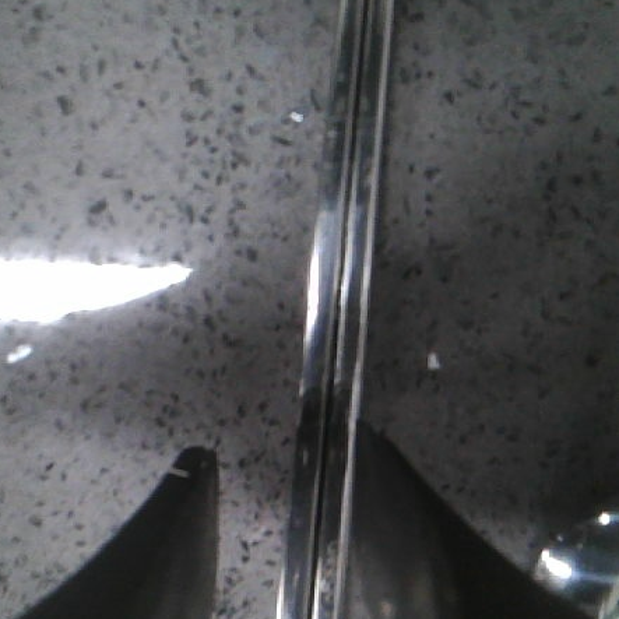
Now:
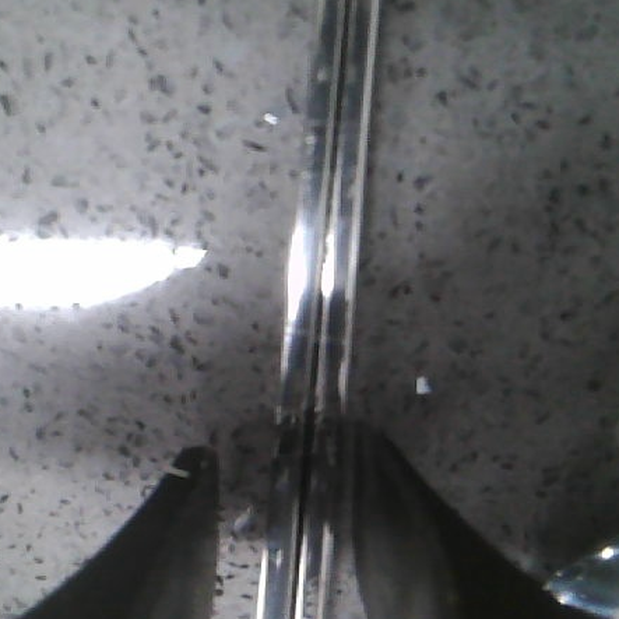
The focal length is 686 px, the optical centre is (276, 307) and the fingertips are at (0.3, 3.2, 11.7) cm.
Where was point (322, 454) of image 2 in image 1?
[341, 424]
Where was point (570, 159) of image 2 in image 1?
[565, 152]
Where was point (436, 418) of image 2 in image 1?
[446, 392]
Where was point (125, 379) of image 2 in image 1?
[162, 355]
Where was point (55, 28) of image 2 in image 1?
[108, 38]
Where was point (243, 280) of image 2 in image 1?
[270, 263]
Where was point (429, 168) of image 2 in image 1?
[438, 160]
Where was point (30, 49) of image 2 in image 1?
[85, 56]
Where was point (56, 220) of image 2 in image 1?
[104, 208]
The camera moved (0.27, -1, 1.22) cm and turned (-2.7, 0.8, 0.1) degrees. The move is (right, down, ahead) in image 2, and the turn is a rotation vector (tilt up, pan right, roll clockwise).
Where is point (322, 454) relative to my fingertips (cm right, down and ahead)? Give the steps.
Match in image 1: (341, 424)
Lens distortion: small
Corrected for the turn = (341, 424) rotated by (2.7, -0.8, -0.1) degrees = (331, 391)
Parallax in y = 391 − 454 = -63 px
Pixels from centre = 391 − 307 = 84 px
Depth = (focal length × move down − pixels from centre × move ahead) ÷ parallax = (686 × (-1) − 84 × 1.22) ÷ (-63) = (-686 − 102.48) ÷ (-63) = -788.48 ÷ (-63) = 12.5 cm
Right of the camera = (x − centre x) × depth ÷ focal length = (322 − 276) × 12.5 ÷ 686 = 0.8 cm
Down from the camera = (y − centre y) × depth ÷ focal length = (454 − 307) × 12.5 ÷ 686 = 2.7 cm
From the fingertips = (right, down, depth) − fingertips = (0.8, 2.7, 12.5) − (0.3, 3.2, 11.7) = (0.5, -0.5, 0.8) cm
Between the fingers? maybe
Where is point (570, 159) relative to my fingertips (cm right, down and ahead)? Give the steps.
Match in image 1: (565, 152)
Lens distortion: small
Corrected for the turn = (565, 152) rotated by (2.7, -0.8, -0.1) degrees = (557, 118)
Parallax in y = 118 − 159 = -41 px
Pixels from centre = 118 − 307 = -189 px
Depth = (focal length × move down − pixels from centre × move ahead) ÷ parallax = (686 × (-1) − (-189) × 1.22) ÷ (-41) = (-686 − (-230.58)) ÷ (-41) = -455.42 ÷ (-41) = 11.1 cm
Right of the camera = (x − centre x) × depth ÷ focal length = (570 − 276) × 11.1 ÷ 686 = 4.8 cm
Down from the camera = (y − centre y) × depth ÷ focal length = (159 − 307) × 11.1 ÷ 686 = -2.4 cm
From the fingertips = (right, down, depth) − fingertips = (4.8, -2.4, 11.1) − (0.3, 3.2, 11.7) = (4.5, -5.6, -0.6) cm
Between the fingers? no
